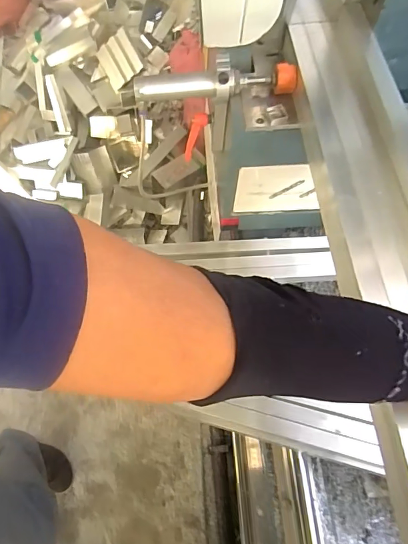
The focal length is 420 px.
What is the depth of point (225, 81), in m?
0.611
